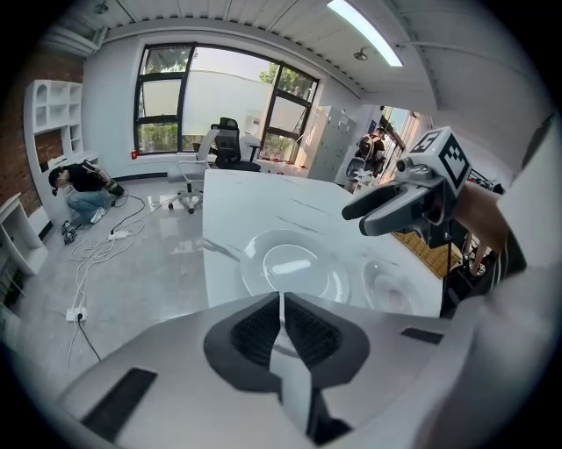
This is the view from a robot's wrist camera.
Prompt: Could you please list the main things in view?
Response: Grippers, table, dishes, office chairs, windows, shelves, cables, people, ceiling light.

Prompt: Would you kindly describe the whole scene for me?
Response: This is a wide, fisheye view of a bright room with large windows, seen from behind a gripper. A white table with clear or pale dishes stands in front, and a second gripper with a patterned marker cube is on the right. On the left, a person in a dark top is crouching near some cables on the shiny floor.

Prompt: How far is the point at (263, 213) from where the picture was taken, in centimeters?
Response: 28.6 centimetres

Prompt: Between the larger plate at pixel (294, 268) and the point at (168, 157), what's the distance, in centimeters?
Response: 306.3 centimetres

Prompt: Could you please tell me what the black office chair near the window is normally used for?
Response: It is normally used for sitting on, often while working at a desk.

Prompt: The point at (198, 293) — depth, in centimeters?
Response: 80.3 centimetres

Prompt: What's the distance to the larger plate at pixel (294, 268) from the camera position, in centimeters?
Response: 18.6 centimetres

